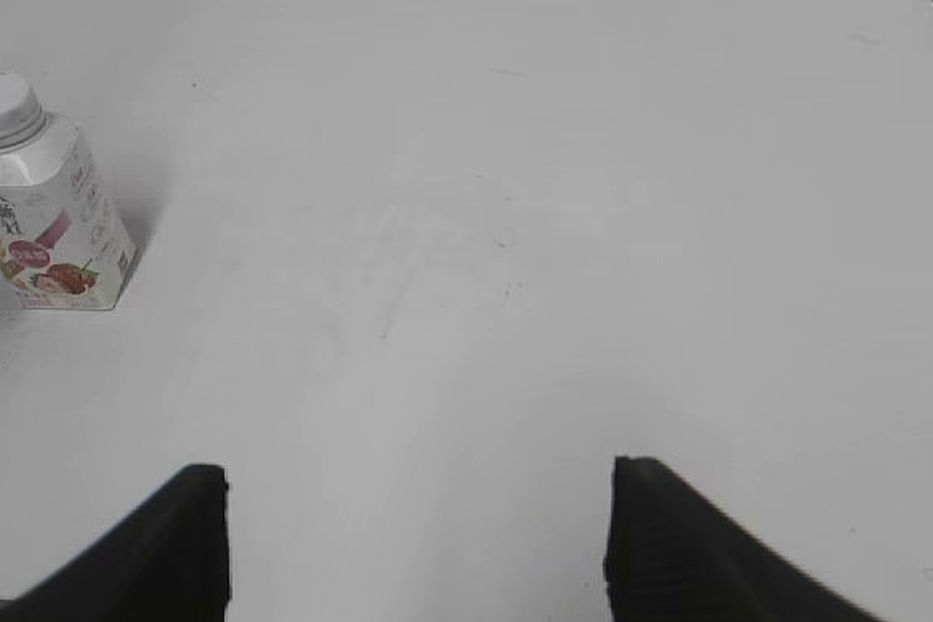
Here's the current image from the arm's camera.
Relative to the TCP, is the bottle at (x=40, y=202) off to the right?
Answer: no
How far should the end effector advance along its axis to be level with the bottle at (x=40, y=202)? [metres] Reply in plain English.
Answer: Projected onto the approach axis, the distance from the fingertips to the bottle at (x=40, y=202) comes to 0.286m.
